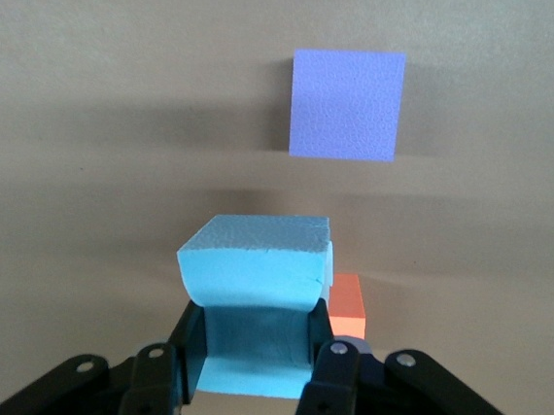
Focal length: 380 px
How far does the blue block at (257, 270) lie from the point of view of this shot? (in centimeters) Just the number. 13.6
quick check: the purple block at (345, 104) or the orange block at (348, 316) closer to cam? purple block
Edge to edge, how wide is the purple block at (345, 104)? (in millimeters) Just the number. 58
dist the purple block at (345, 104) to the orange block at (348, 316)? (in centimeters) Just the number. 13.8
